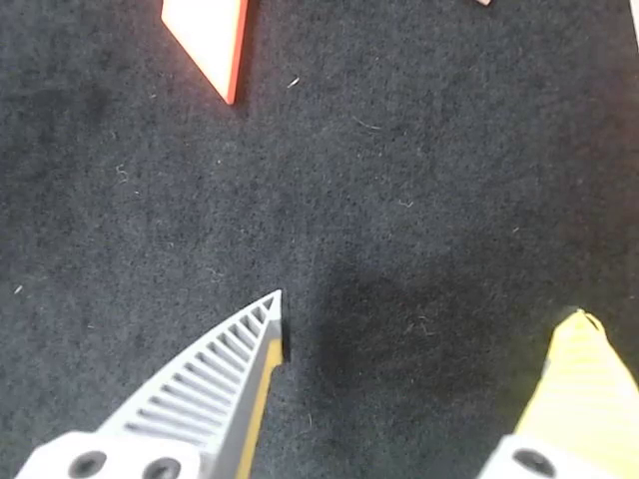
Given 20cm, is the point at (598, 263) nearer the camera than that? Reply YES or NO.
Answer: YES
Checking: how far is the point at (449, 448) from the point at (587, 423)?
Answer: 5.8cm
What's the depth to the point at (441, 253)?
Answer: 14.0cm
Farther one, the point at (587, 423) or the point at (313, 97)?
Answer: The point at (313, 97)
